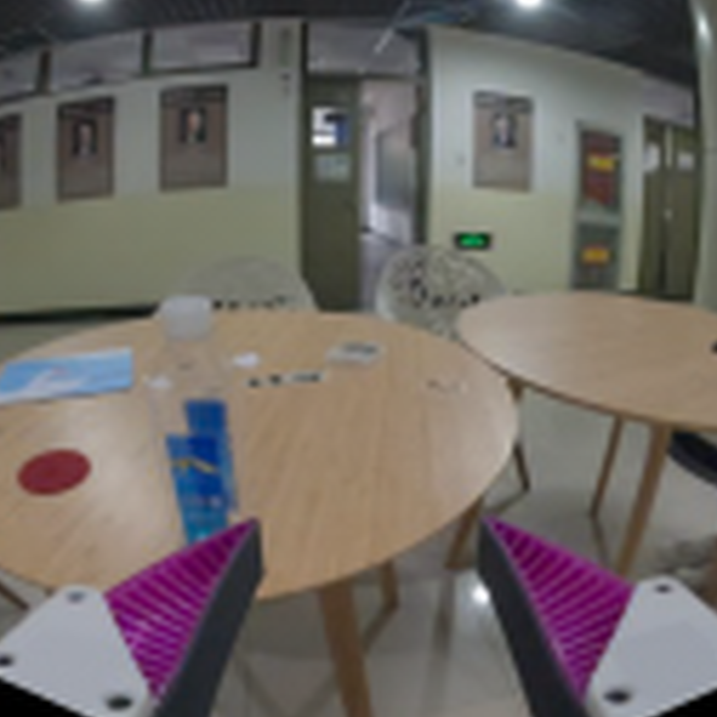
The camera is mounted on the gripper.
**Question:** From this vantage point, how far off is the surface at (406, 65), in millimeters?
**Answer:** 4075 millimeters.

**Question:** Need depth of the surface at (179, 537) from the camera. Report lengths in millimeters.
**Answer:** 378 millimeters.

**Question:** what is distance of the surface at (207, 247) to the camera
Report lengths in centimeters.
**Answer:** 418.3 centimeters.

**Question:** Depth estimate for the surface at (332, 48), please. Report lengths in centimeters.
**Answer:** 391.1 centimeters.

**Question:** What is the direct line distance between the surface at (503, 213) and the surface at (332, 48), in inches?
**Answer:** 89.7 inches.

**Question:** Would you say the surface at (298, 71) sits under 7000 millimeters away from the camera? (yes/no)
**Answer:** Yes.

